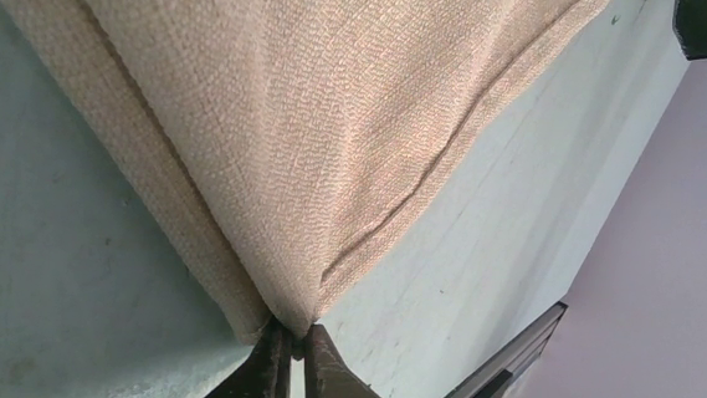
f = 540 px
> What distance separates the cloth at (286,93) from the camera?
0.10 metres.
> Please check if the fingers are aligned to the cloth within 0.035 metres. (Y/N)
N.
